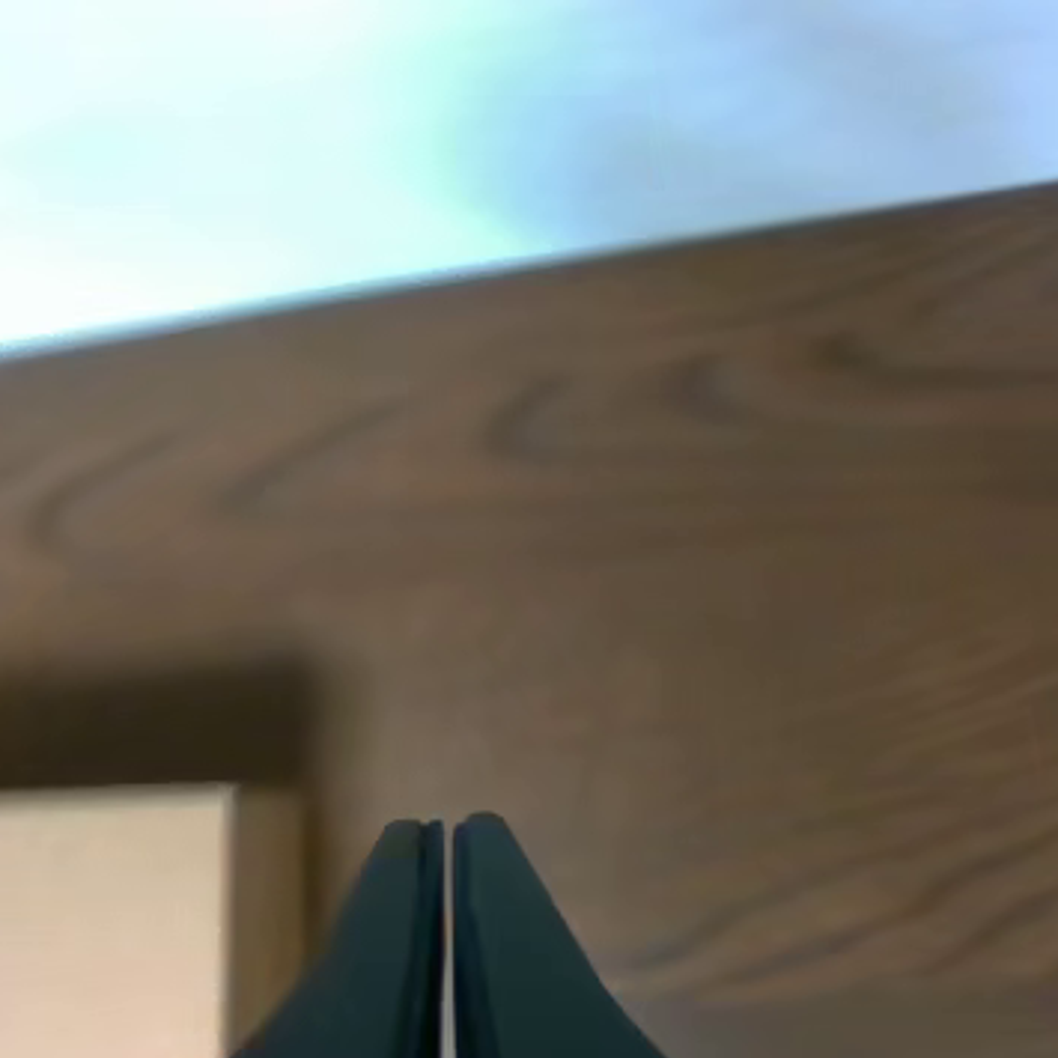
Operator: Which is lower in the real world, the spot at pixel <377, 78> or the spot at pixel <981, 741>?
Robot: The spot at pixel <981, 741>.
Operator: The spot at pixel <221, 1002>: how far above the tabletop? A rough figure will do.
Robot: 10 centimetres.
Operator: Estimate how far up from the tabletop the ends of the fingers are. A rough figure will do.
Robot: 35 centimetres.
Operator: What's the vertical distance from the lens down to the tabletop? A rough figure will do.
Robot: 44 centimetres.
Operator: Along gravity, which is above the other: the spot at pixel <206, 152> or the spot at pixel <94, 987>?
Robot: The spot at pixel <206, 152>.
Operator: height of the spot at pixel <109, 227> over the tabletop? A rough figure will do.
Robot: 10 centimetres.
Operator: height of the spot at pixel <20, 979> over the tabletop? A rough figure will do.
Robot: 10 centimetres.
